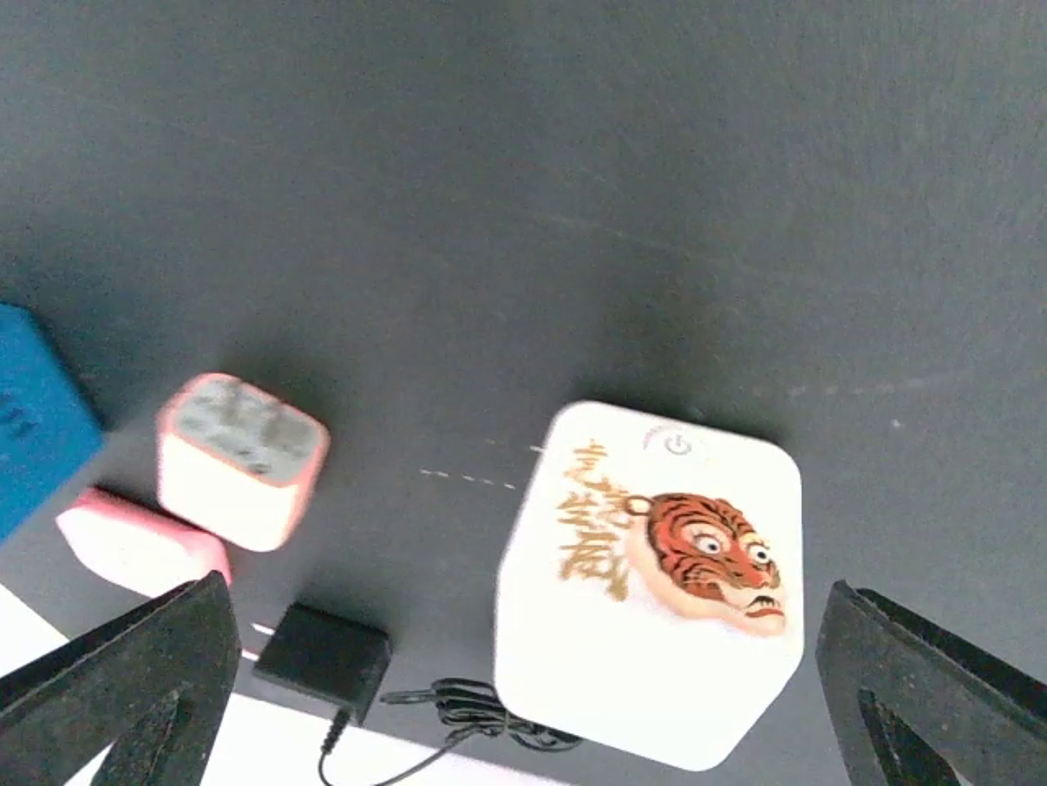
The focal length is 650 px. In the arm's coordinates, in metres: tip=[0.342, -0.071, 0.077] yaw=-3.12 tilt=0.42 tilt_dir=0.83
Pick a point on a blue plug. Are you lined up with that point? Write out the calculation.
Blue plug: at (49, 429)
Going straight down, the gripper lands at: (621, 349)
Offset right in the picture ~ -0.180 m
Offset up in the picture ~ -0.059 m
Picture right, in the arm's axes = (cos(yaw), sin(yaw)) = (cos(-3.12), sin(-3.12)) = (-1.000, -0.022)
Picture up, in the arm's axes = (-sin(yaw), cos(yaw)) = (0.022, -1.000)
Move = offset right * picture right + offset up * picture up = -0.180 * (-1.000, -0.022) + (-0.059) * (0.022, -1.000) = (0.179, 0.063) m
Target = tip + move = (0.342, -0.071) + (0.179, 0.063) = (0.521, -0.008) m
Distance to move = sqrt(0.179**2 + 0.063**2) = 0.190 m
Lined up (within 0.02 m)? 0.190 >= 0.02, so no
